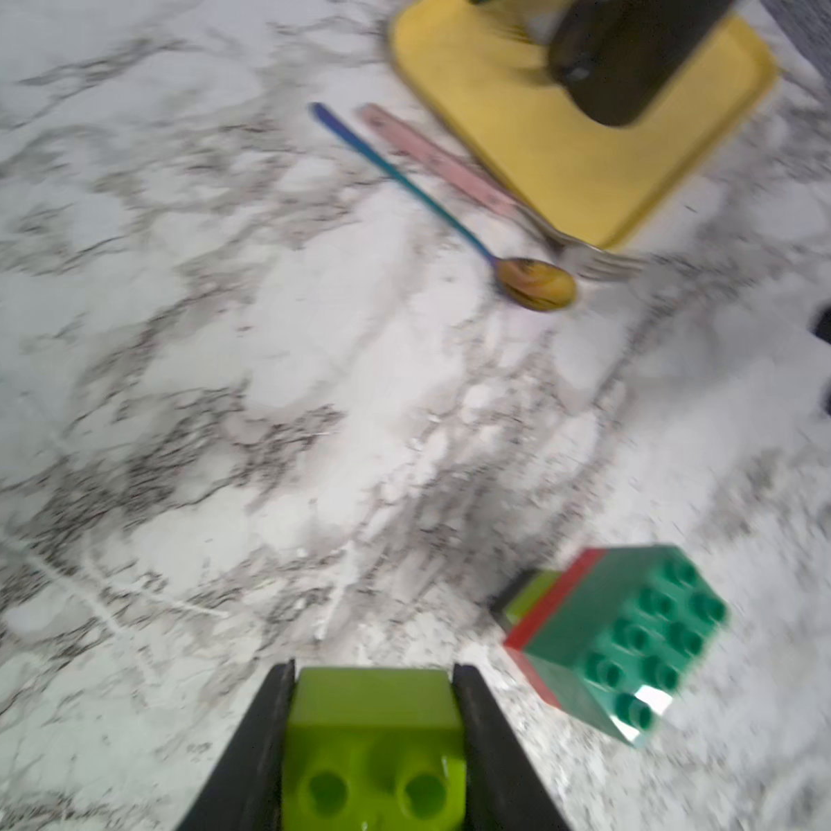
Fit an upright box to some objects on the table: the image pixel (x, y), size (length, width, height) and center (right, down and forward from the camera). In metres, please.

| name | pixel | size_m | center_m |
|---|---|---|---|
| spoon with blue handle | [534, 284] | [0.196, 0.027, 0.018] | [0.012, -0.121, 0.293] |

